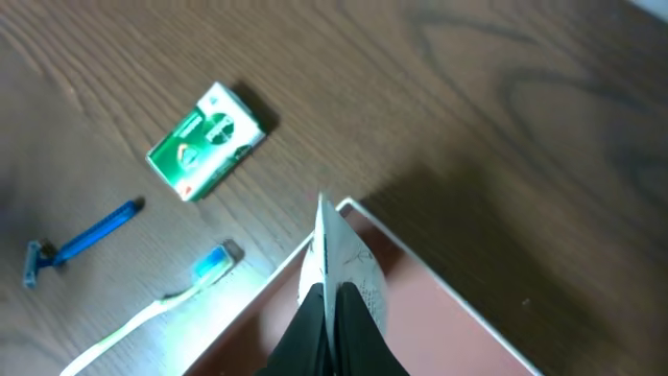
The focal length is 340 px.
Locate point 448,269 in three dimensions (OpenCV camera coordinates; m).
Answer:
(0.092, 0.066, 0.265)

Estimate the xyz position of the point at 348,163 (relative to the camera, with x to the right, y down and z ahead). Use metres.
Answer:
(0.014, -0.019, 0.283)

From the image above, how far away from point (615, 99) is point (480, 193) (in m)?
0.124

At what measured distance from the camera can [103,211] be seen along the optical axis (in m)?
0.311

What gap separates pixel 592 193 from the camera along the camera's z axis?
0.255m

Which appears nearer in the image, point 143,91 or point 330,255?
point 330,255

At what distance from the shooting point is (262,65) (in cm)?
30.1

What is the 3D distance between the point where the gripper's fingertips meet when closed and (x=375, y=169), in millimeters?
195

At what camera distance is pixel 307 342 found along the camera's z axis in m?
0.064

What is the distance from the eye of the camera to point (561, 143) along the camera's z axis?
0.856 ft

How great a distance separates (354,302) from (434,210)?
0.673ft

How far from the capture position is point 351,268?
10.5cm

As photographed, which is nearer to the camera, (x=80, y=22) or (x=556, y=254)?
(x=556, y=254)

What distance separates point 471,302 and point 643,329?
12.0 centimetres

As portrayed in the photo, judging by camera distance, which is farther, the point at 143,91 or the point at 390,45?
the point at 143,91

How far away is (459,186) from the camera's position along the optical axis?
26.9 centimetres

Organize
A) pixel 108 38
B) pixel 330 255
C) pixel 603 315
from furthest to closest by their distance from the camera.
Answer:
pixel 108 38 > pixel 603 315 > pixel 330 255

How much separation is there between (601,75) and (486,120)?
0.303 feet

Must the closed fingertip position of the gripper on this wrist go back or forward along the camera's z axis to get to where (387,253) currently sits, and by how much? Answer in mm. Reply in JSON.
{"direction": "forward", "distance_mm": 178}

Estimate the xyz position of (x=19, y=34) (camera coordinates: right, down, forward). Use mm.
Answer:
(-315, -153, 340)

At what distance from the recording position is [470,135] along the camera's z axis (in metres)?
0.271

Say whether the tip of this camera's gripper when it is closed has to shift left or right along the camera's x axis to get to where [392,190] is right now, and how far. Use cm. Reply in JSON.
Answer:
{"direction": "right", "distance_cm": 5.1}

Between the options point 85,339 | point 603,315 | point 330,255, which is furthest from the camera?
point 85,339

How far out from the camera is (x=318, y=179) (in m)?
0.285

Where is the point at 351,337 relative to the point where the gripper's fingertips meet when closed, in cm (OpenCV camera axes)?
(0.4, -0.6, -3.0)

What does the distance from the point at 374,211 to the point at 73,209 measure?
0.920ft

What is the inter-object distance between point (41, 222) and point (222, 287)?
0.633ft
